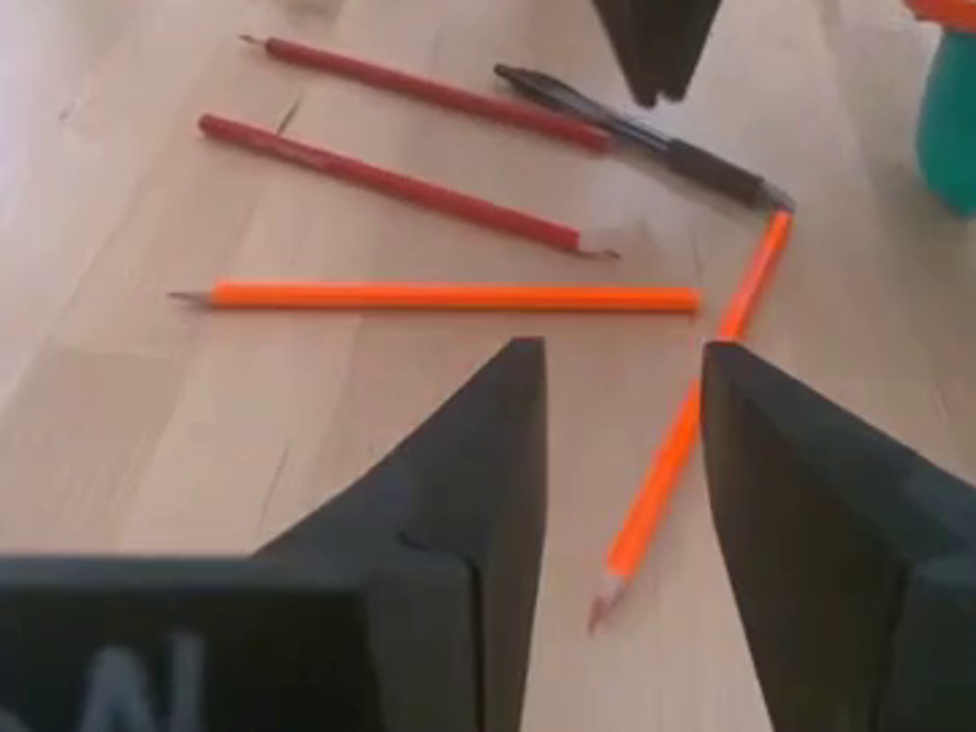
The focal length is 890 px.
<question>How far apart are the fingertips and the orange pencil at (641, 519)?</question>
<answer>14.1 centimetres.</answer>
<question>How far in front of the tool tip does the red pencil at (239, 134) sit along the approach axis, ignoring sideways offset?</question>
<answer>24.5 centimetres.</answer>
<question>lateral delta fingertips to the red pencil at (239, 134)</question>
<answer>Left by 12.8 centimetres.</answer>
